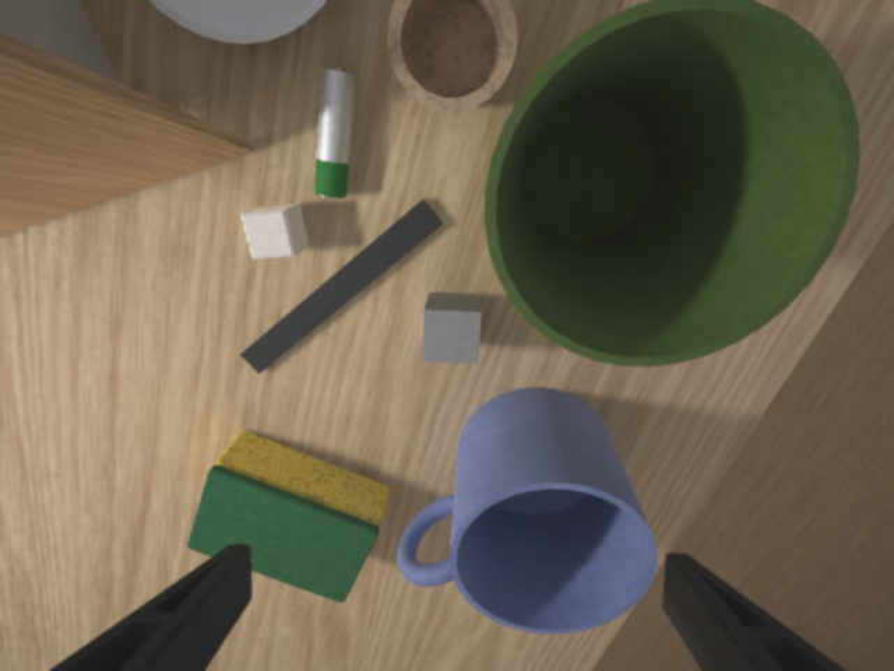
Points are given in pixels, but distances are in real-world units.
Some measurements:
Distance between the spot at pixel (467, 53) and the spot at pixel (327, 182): 8 centimetres
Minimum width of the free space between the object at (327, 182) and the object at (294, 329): 2 centimetres
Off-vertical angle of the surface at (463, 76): 90°
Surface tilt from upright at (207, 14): 38°
